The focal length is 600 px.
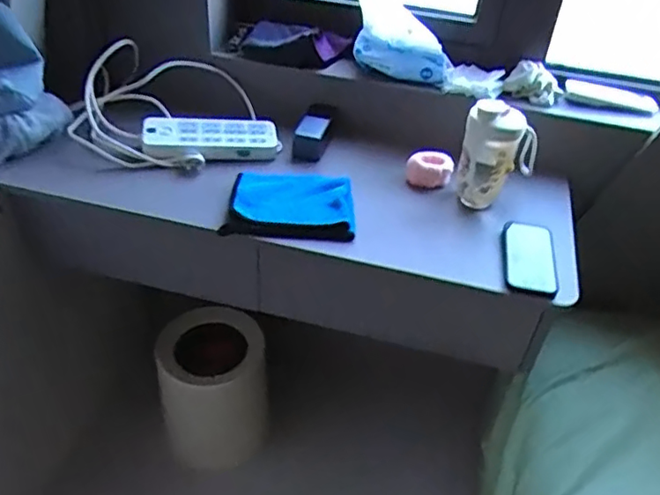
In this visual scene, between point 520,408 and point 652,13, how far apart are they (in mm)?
755

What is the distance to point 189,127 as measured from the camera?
979 millimetres

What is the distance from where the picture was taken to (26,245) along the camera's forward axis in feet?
3.175

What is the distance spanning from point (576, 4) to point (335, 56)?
1.429 ft

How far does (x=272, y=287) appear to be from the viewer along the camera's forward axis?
97.7 centimetres

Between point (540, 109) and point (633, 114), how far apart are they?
6.45 inches

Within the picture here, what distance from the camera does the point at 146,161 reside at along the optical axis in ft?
3.217

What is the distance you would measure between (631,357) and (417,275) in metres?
0.463

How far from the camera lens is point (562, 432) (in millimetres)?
961

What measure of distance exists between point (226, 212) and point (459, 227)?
0.367 meters

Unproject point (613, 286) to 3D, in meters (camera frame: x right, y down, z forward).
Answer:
(0.522, 0.072, 1.103)

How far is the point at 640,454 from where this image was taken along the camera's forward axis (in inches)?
35.44

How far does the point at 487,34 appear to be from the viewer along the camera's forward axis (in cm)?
108.5

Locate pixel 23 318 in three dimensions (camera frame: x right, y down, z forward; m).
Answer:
(-0.542, 0.125, 1.061)

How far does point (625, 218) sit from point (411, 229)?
0.424 m

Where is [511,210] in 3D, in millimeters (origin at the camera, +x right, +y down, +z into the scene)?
(294, -61, 973)

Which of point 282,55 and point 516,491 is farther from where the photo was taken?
point 282,55

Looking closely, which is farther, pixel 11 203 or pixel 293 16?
pixel 293 16

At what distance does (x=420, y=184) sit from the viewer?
3.326 ft

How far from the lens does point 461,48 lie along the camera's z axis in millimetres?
1093

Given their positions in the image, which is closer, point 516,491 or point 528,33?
point 516,491
